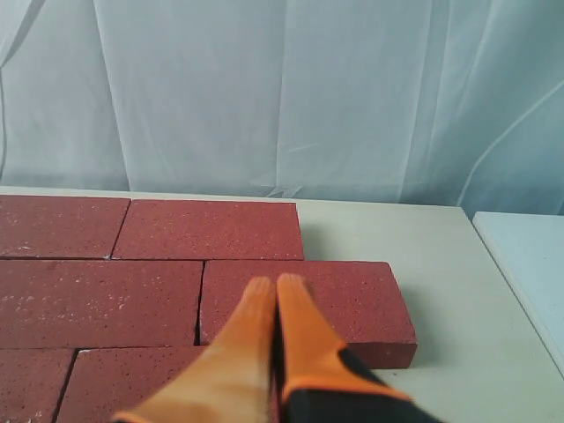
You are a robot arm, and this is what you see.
Prompt: Can you tell how far the wrinkled white cloth backdrop at (264, 97) is from the camera?
Response: 654 millimetres

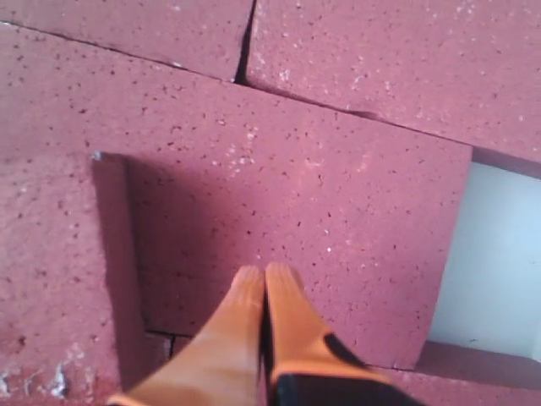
Prompt: Can you tell how far the flat brick at (321, 220) is from the camera?
Response: 203 millimetres

